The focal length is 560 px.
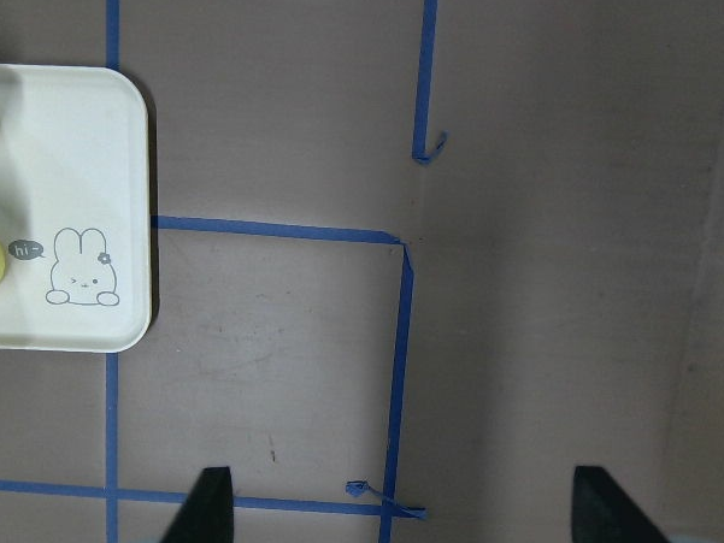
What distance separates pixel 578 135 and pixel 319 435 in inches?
12.82

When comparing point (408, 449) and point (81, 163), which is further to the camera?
point (408, 449)

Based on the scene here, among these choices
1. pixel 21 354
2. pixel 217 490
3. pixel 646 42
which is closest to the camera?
pixel 217 490

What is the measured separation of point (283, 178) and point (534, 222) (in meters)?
0.204

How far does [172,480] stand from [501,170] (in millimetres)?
383

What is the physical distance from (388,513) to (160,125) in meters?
0.377

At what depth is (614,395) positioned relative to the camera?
474 mm

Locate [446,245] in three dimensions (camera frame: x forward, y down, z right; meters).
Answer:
(0.454, -0.022, 0.069)

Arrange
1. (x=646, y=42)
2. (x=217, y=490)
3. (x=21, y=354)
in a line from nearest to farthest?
(x=217, y=490), (x=646, y=42), (x=21, y=354)

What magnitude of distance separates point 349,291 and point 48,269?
24.5cm

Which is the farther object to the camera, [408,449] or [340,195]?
[408,449]

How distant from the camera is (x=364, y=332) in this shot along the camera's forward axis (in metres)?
0.465

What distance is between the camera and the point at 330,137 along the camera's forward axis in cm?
44.1

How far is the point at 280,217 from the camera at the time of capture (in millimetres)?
450

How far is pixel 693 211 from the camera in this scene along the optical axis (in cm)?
45.1

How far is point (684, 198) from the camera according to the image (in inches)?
17.68

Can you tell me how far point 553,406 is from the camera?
47.6cm

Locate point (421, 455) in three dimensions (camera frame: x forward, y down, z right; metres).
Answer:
(0.482, 0.160, 0.051)

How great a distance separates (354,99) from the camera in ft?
1.431

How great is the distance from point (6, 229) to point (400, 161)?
0.320 m

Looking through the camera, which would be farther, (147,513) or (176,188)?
(147,513)

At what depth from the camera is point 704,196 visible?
0.449 meters

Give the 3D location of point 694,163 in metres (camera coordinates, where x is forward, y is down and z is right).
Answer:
(0.445, -0.087, 0.265)
